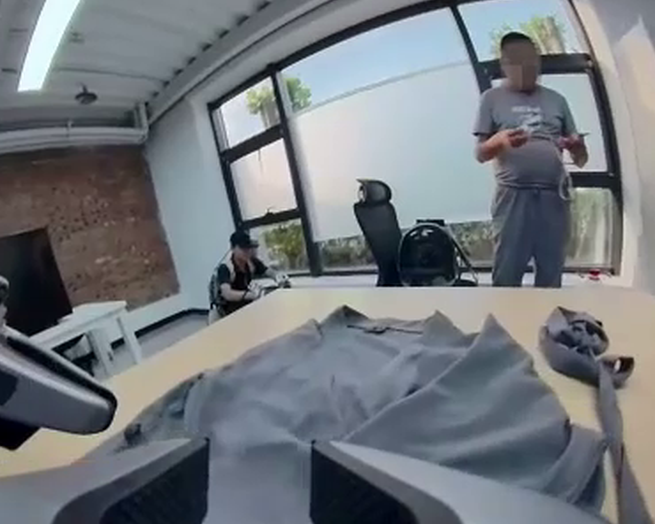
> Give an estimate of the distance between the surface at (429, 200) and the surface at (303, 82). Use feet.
The Euclidean distance from the surface at (429, 200) to the surface at (303, 82) measures 5.1 feet.
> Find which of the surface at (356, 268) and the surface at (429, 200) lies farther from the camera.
From the camera's viewpoint, the farther of the surface at (356, 268) and the surface at (429, 200) is the surface at (356, 268).
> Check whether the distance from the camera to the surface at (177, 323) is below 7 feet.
No
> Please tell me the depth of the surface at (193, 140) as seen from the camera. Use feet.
The camera depth at the surface at (193, 140) is 8.6 feet.
